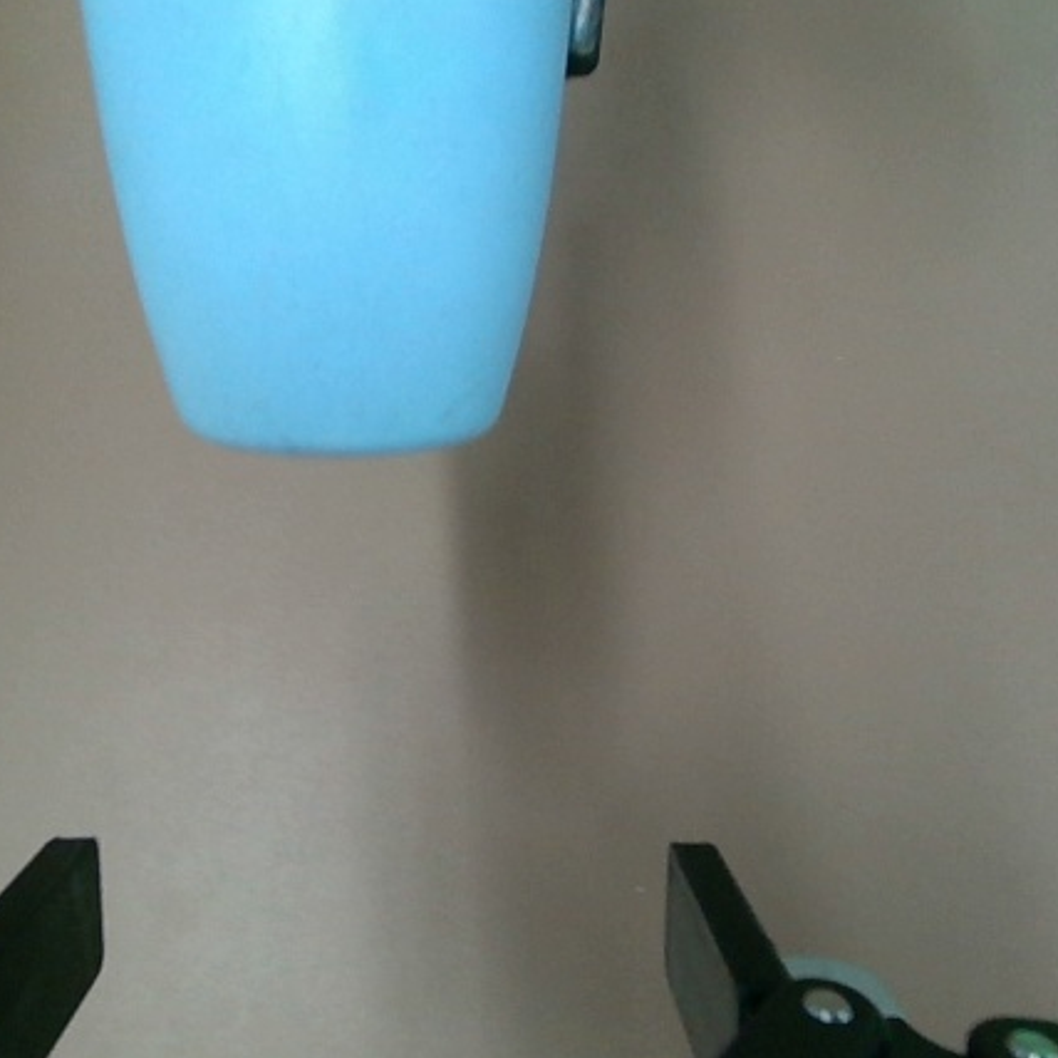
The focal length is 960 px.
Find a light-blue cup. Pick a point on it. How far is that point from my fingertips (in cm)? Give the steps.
Where the fingertips would meet: pixel (388, 859), depth ≈ 16.4 cm
Light-blue cup: pixel (328, 65), depth ≈ 14.8 cm
Ahead = object depth − fingertip depth = 14.8 − 16.4 = -1.6 cm
Right of the fingertips ≈ -0.8 cm
Down from the fingertips ≈ -12.9 cm
Total distance = √(ahead² + right² + down²) = √((-1.6)² + (-0.8)² + (-12.9)²) = 13.0 cm
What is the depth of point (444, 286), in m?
0.17
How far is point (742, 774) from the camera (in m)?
0.45
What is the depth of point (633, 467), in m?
0.49
